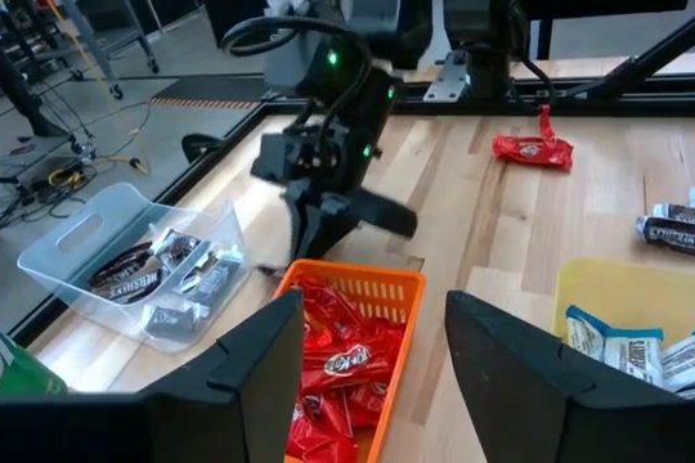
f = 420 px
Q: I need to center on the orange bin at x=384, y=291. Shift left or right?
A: Right.
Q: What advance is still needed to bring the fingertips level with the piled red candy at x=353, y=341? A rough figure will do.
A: 16cm.
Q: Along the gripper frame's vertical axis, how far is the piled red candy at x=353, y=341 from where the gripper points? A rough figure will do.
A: 12cm down.
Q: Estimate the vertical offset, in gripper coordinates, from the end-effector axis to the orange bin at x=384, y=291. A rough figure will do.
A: 10cm down.
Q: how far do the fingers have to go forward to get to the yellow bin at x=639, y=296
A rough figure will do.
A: 15cm.
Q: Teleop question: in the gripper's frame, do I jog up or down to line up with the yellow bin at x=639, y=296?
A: Down.
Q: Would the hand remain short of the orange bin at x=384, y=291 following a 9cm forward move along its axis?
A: Yes.
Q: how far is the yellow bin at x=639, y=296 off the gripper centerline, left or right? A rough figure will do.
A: 19cm to the right.
